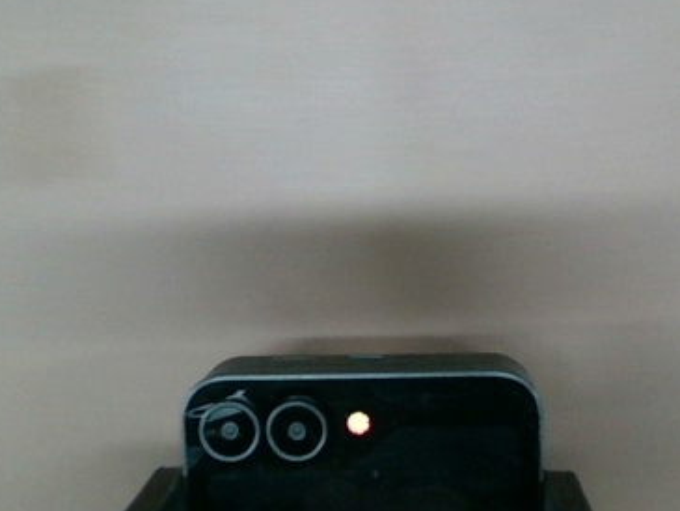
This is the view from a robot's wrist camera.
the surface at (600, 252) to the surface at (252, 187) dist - 93 mm.
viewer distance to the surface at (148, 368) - 200 mm.
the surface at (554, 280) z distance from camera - 187 mm.
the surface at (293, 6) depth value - 183 mm.
